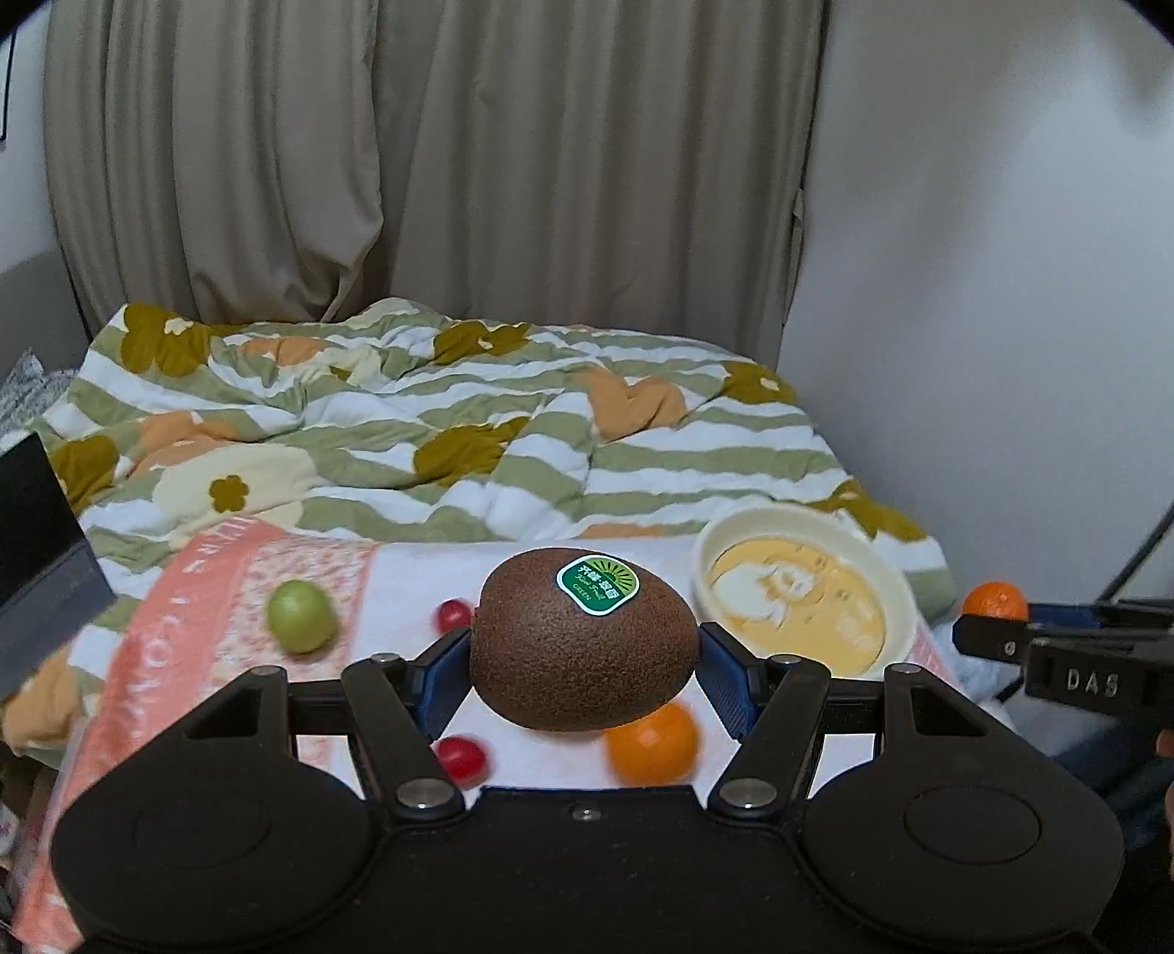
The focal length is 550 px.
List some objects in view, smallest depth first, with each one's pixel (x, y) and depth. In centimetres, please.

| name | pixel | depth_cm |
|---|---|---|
| red cherry tomato | [464, 759] | 28.5 |
| green round fruit | [301, 616] | 33.0 |
| red cherry tomato | [451, 613] | 36.8 |
| yellow cartoon plate | [781, 578] | 45.3 |
| striped floral blanket | [398, 420] | 89.2 |
| beige curtain | [632, 164] | 119.2 |

